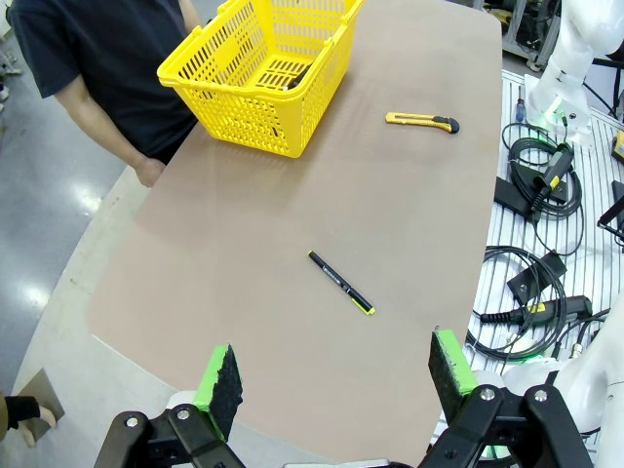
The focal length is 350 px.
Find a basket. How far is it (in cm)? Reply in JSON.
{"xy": [235, 68], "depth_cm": 65.4}
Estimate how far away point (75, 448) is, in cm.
115.5
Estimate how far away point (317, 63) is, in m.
0.461
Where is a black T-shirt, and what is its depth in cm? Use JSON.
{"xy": [113, 43], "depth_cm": 56.9}
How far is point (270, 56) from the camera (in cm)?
74.2
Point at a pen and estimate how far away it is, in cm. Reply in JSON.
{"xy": [330, 272], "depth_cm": 52.2}
